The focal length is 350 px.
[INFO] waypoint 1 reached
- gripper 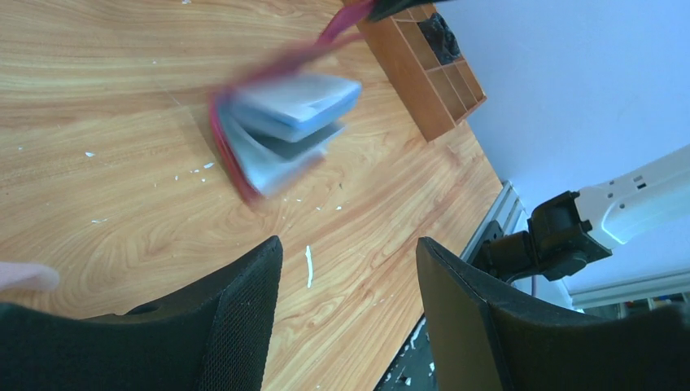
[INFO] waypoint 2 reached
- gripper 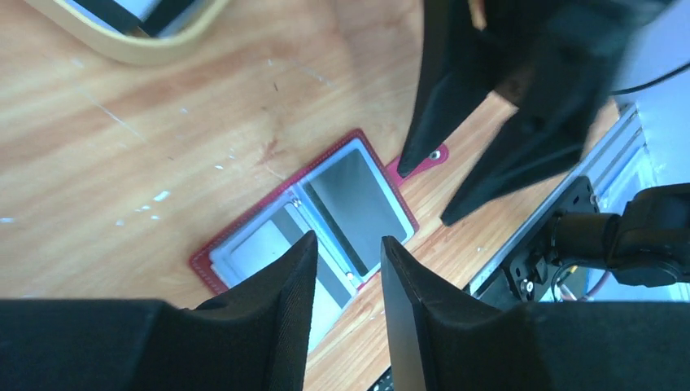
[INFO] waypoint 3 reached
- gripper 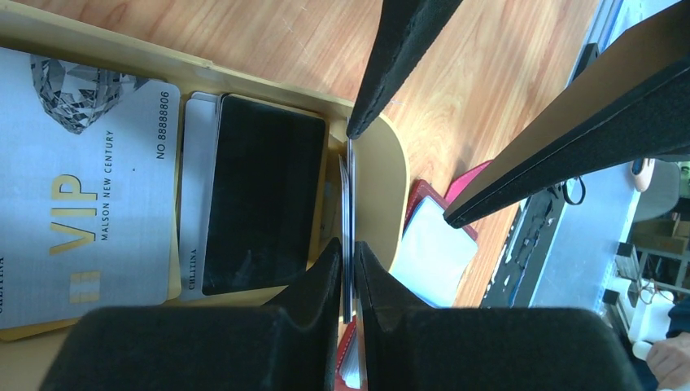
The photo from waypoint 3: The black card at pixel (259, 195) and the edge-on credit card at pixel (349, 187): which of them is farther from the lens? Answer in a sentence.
The black card is deeper.
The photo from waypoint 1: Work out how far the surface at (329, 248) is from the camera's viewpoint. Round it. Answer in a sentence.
The surface at (329, 248) sits about 12 inches away.
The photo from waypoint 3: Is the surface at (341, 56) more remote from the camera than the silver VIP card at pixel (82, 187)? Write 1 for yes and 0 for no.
1
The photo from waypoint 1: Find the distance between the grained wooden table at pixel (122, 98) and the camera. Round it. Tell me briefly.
Around 9 inches.
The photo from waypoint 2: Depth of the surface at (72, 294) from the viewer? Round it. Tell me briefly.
About 7 inches from the camera.
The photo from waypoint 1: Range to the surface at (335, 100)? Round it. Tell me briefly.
About 10 inches from the camera.
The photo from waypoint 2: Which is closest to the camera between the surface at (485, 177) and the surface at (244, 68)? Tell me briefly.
Looks like the surface at (485, 177).
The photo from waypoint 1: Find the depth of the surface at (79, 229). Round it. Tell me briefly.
Approximately 7 inches.
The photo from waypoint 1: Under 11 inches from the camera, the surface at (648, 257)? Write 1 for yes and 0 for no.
0
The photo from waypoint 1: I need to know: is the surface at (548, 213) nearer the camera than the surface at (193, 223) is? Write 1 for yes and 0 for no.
0
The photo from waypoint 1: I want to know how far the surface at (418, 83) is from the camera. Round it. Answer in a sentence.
It's about 20 inches away.
